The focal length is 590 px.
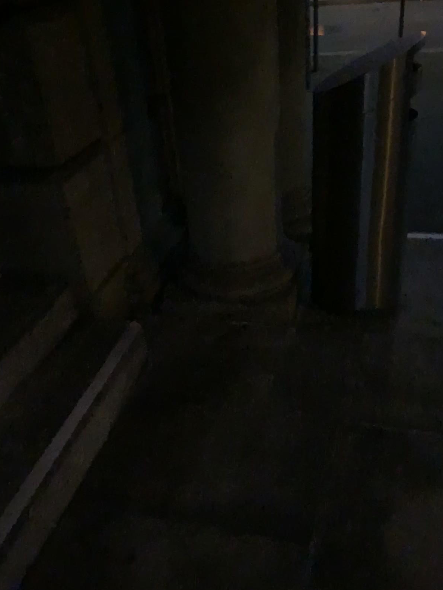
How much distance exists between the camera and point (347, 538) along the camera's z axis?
5.26 feet

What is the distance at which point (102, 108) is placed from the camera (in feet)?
7.45

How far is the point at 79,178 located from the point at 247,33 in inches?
31.3

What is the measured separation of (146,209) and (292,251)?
2.48 ft

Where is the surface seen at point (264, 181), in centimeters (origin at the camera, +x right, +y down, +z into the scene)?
(17, -45, 233)

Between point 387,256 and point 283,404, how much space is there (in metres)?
0.74

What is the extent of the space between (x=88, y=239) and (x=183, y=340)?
562mm

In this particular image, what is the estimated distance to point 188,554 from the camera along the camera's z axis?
1.60 m

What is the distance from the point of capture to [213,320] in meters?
2.55

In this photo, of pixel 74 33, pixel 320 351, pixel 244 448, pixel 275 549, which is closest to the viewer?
pixel 275 549

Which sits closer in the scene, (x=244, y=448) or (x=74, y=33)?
(x=244, y=448)

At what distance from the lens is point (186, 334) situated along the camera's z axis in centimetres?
248

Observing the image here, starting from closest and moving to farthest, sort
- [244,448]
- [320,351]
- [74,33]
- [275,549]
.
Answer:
[275,549] < [244,448] < [74,33] < [320,351]

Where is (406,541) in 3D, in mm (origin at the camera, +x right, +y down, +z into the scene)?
(491, 654, 1584)

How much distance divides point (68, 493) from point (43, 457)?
0.14 metres

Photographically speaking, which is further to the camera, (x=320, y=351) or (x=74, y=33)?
(x=320, y=351)

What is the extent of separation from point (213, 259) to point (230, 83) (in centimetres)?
72

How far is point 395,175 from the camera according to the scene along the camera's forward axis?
215cm

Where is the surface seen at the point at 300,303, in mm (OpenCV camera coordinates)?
(342, 39, 2566)

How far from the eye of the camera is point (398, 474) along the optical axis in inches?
69.6

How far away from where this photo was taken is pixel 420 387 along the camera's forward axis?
6.83ft

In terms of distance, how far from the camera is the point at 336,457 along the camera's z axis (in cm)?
185
